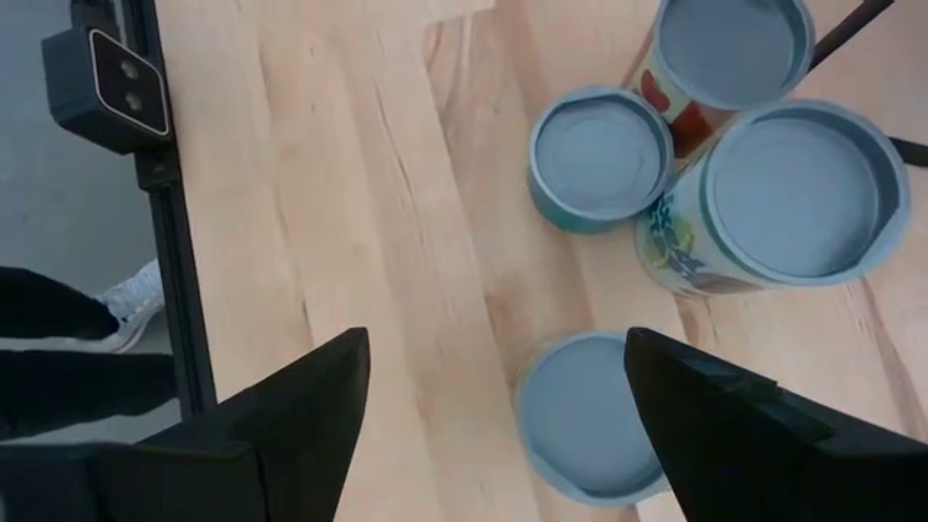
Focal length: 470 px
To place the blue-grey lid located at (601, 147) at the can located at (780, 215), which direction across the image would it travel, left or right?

right

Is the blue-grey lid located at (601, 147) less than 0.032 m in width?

no

